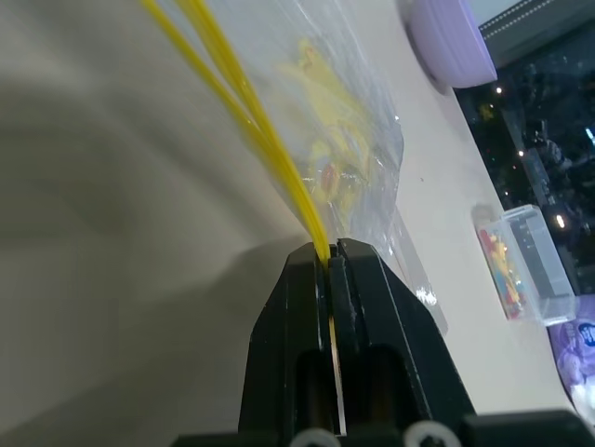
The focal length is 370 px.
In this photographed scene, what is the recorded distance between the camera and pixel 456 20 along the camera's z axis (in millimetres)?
350

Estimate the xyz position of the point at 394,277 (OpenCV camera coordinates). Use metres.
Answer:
(0.020, 0.011, 0.073)

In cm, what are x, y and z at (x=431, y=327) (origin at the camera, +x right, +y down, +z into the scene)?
(2.5, 1.9, 6.5)

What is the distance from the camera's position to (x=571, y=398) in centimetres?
39.7

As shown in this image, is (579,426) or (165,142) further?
(165,142)

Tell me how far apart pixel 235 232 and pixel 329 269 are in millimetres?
41

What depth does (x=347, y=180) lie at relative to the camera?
129 mm

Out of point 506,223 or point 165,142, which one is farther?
point 506,223

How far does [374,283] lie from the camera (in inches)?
2.82

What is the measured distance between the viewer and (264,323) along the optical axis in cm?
7.0

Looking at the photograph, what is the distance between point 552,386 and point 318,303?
0.41 metres

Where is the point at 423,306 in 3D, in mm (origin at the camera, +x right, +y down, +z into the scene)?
(24, 16, 68)

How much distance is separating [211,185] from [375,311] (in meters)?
0.06

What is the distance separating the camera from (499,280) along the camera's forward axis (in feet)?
1.04

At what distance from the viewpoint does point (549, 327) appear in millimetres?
433

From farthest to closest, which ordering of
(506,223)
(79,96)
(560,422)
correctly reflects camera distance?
(506,223) > (79,96) > (560,422)

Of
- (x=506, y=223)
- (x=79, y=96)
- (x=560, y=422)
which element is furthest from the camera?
(x=506, y=223)

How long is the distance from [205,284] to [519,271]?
31.3cm

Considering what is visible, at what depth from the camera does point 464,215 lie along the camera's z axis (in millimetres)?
347

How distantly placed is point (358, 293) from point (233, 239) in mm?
49

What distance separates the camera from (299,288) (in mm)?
74

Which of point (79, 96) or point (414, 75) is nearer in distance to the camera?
point (79, 96)

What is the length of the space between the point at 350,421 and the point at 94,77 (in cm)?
9.7
